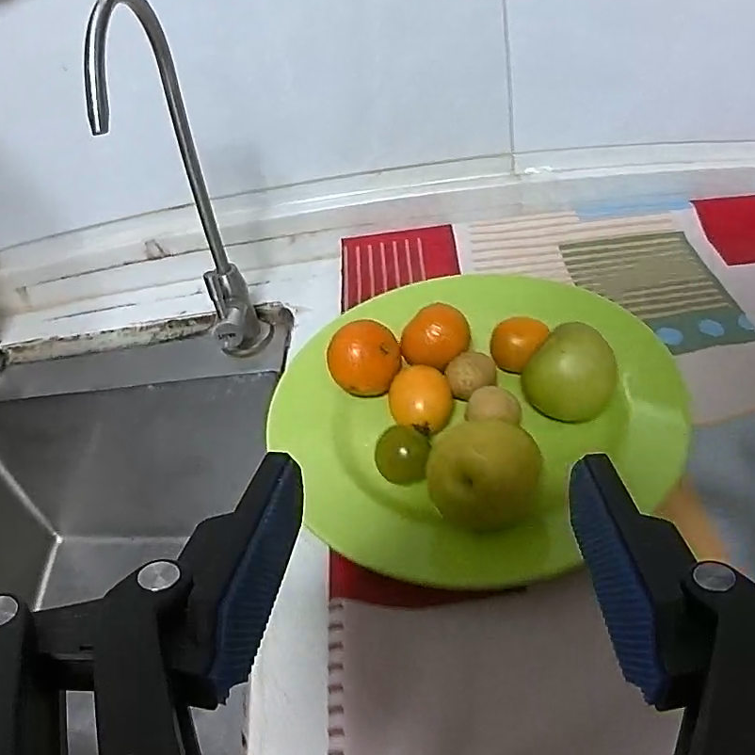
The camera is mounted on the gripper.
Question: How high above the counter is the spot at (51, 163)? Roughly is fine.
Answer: 4 in

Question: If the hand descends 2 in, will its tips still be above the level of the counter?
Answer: yes

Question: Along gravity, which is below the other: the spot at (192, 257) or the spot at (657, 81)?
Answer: the spot at (192, 257)

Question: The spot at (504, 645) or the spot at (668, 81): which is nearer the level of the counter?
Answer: the spot at (504, 645)

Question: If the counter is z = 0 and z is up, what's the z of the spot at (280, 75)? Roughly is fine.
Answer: 5 in

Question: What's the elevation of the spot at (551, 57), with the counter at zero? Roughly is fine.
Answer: 5 in

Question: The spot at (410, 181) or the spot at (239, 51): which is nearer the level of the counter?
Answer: the spot at (410, 181)

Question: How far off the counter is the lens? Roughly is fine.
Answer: 9 in

